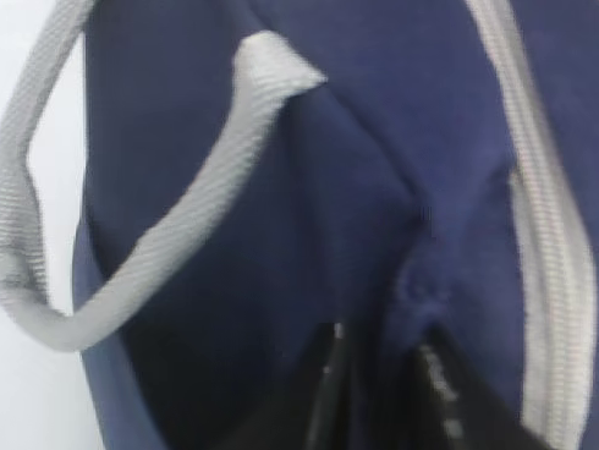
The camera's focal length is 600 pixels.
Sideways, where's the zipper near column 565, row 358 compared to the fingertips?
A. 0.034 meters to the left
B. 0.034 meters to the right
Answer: B.
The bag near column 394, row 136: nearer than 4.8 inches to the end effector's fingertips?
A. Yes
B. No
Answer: A.
